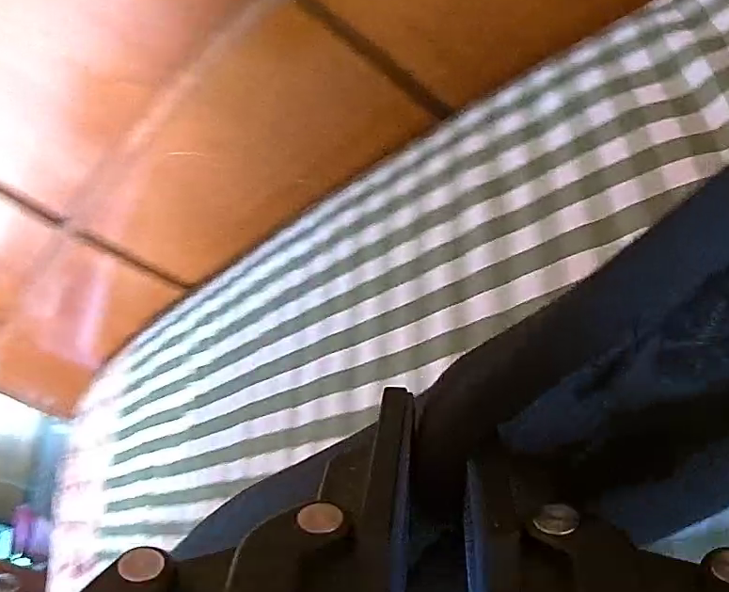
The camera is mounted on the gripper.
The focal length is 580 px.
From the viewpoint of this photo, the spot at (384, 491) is nine centimetres away.
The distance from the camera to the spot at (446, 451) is eleven centimetres.
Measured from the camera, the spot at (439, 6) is thirty-four centimetres away.
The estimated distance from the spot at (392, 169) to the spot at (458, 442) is thirty-six centimetres.
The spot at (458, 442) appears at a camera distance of eleven centimetres.
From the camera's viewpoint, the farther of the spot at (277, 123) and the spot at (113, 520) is the spot at (113, 520).
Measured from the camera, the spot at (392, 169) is forty-five centimetres away.
